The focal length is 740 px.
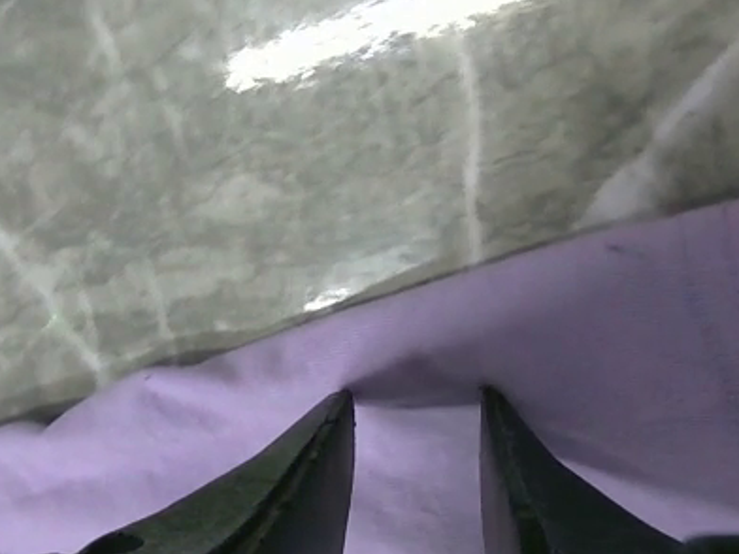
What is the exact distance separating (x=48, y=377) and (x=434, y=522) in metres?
0.115

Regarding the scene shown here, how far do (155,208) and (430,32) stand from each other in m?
0.075

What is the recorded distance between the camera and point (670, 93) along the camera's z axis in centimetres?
11.1

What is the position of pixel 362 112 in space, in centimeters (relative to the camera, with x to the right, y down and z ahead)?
(-0.1, -3.0, 13.6)

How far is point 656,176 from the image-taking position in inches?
4.61

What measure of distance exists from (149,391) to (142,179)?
0.054 meters

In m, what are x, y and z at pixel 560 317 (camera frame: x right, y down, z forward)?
(0.035, 0.007, 0.133)

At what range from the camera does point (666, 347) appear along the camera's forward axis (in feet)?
0.415

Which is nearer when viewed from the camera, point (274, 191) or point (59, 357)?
point (274, 191)

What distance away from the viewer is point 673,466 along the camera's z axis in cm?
13.4

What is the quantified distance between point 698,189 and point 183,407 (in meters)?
0.129

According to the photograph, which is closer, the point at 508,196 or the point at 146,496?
the point at 508,196

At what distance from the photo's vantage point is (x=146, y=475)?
200 mm

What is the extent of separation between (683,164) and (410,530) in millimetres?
104

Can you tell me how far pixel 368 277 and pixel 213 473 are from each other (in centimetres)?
7.4

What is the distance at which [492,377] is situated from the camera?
144 millimetres

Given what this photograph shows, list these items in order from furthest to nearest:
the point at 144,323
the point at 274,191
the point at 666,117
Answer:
the point at 144,323 → the point at 274,191 → the point at 666,117

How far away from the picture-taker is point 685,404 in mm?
129

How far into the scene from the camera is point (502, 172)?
12.8 cm

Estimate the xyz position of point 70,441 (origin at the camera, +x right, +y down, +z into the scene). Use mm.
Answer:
(-82, 46, 209)

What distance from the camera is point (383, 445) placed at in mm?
163

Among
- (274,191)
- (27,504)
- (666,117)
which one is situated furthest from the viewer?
(27,504)

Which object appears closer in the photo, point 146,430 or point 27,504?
point 146,430
